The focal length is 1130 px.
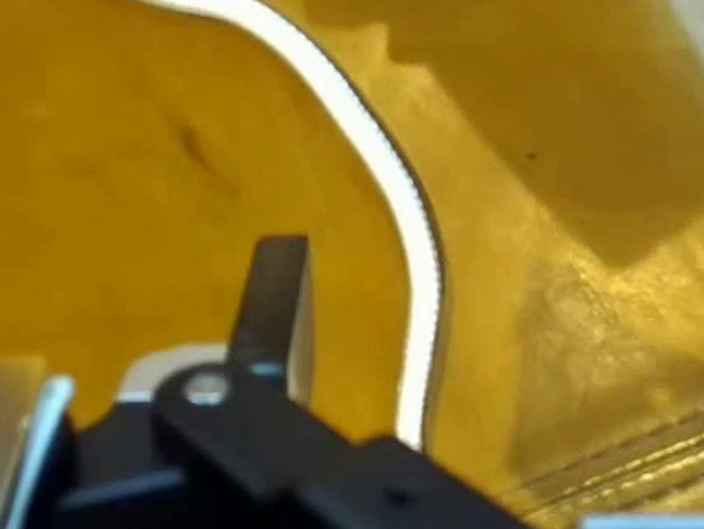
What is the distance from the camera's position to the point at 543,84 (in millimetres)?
233

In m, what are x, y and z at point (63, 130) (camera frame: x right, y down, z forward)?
(-0.067, -0.032, 0.266)

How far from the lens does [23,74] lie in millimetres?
266

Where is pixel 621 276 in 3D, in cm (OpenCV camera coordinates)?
(5.7, 0.3, 23.7)

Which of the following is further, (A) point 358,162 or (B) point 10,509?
(A) point 358,162

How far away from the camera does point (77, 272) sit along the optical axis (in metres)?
0.272

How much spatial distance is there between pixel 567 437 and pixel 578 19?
0.294 feet

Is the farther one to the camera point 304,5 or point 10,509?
point 304,5

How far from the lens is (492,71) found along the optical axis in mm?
235

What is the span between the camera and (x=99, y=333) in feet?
0.895

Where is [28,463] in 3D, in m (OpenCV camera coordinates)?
(-0.029, 0.018, 0.108)

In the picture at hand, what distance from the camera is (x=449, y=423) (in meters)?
0.253

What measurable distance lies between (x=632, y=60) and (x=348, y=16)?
0.061 meters

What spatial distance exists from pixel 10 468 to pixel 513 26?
157mm

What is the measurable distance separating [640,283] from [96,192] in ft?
0.411

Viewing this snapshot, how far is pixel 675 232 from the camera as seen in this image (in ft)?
0.761

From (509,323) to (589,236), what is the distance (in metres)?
0.026

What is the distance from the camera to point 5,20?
0.870 feet

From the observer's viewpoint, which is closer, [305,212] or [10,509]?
[10,509]

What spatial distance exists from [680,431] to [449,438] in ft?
0.164

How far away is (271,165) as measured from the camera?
25.2 cm
